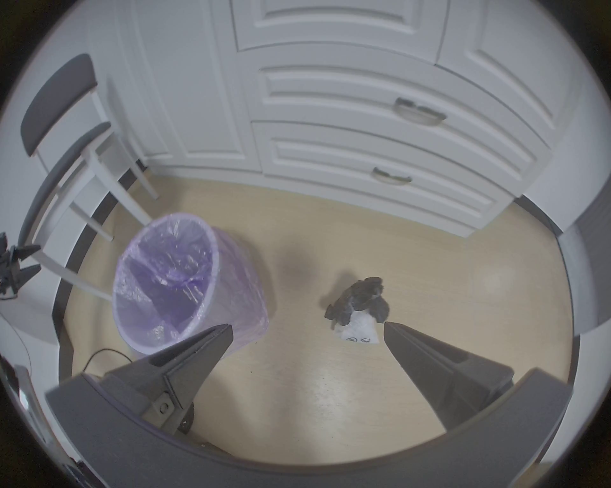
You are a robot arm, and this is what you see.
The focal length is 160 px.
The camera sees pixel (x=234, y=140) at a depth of 435 mm.
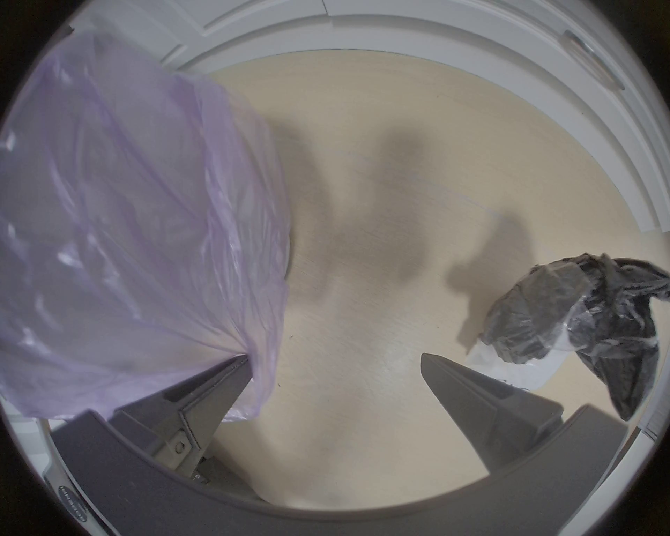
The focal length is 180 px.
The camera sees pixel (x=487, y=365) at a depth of 119 mm.
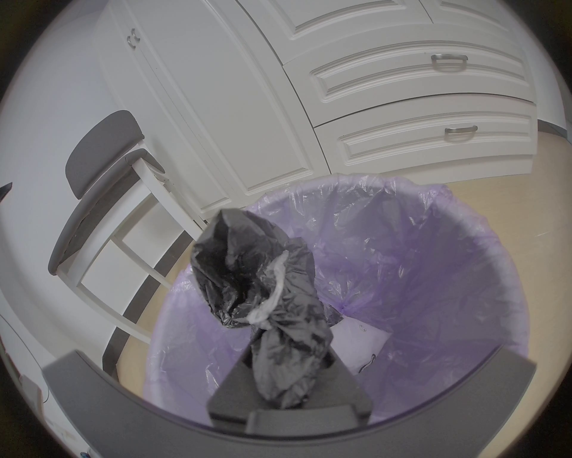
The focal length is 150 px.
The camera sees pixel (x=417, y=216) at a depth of 85 mm.
